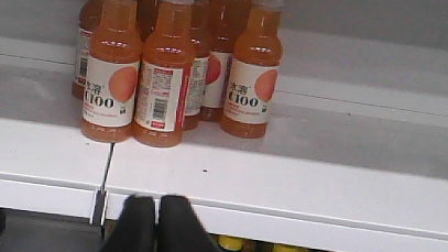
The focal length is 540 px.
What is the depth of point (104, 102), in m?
0.650
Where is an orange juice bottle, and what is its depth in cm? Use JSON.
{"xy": [170, 55], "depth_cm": 63.8}
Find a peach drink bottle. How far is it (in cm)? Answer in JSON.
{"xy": [258, 47], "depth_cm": 70.5}
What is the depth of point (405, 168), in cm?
72.0
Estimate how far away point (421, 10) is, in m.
0.833
